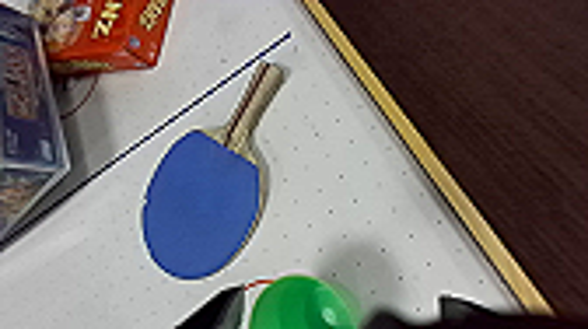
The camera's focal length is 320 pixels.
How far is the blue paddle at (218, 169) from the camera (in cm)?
30.6
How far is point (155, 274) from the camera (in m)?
0.32
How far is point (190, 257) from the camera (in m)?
0.30
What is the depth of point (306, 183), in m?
0.27
